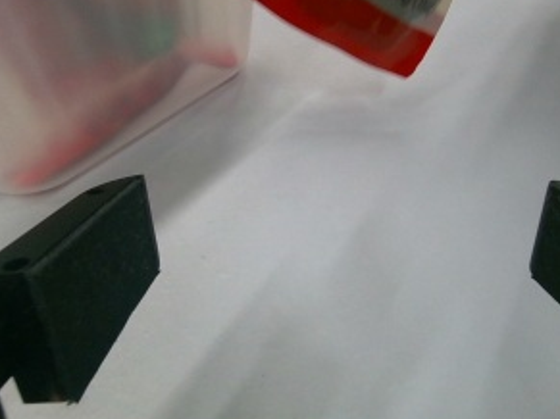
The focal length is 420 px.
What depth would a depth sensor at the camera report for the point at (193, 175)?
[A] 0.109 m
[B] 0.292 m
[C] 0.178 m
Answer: [C]
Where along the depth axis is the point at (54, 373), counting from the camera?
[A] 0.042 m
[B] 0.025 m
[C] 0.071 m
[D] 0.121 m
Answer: [C]
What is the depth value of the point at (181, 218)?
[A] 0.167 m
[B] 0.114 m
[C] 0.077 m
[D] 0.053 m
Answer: [A]
